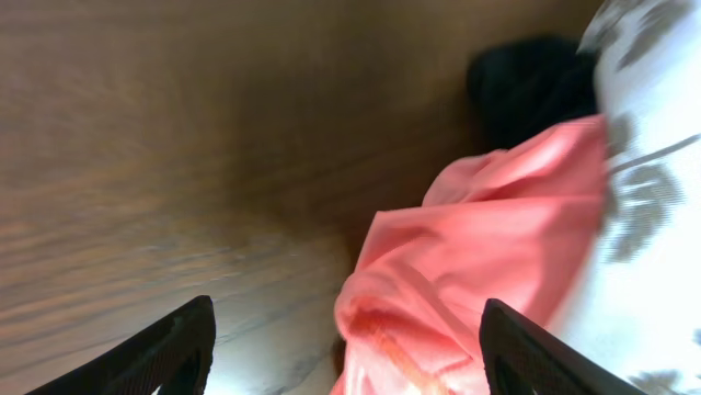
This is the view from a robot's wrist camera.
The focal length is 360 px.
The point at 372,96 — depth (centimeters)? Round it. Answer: 16 cm.
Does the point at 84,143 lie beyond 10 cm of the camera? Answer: Yes.
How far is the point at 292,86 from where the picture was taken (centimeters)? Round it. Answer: 16 cm.
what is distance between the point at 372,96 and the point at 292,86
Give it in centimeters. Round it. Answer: 4 cm.
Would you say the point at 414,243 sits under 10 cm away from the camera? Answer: No.
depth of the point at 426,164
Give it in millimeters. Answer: 167 mm.
